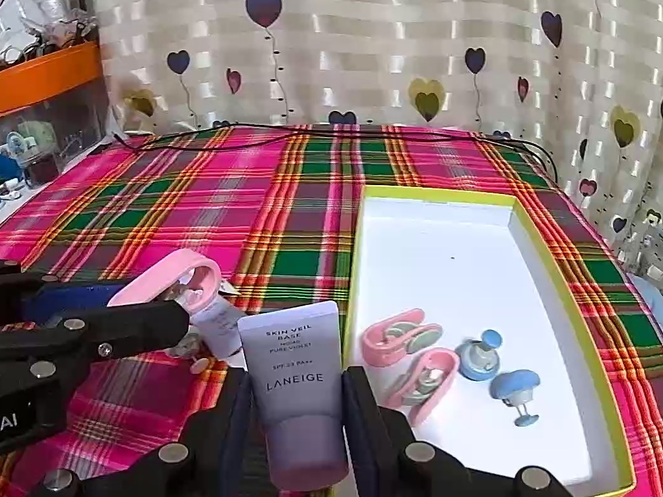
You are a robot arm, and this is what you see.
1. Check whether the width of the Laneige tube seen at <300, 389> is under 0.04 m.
Yes.
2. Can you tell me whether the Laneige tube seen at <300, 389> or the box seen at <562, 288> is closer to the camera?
The Laneige tube, it seems.
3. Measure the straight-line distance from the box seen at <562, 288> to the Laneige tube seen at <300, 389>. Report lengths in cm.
Best guess: 21.8 cm.
